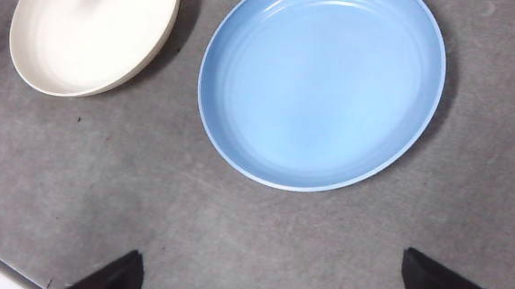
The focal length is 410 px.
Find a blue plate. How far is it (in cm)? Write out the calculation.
Pixel: (322, 76)
Opposite edges: (199, 78), (444, 78)
Size in pixels = 444 − 199 = 245 px
Actual size ≈ 19.8 cm
Distance = focal length × actual size ÷ size in pixels = 410 × 19.8 ÷ 245 = 33.1 cm
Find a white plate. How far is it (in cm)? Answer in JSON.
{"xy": [94, 17], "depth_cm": 43.7}
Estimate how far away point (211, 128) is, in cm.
34.4
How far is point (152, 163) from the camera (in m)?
0.38
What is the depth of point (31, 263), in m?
0.38
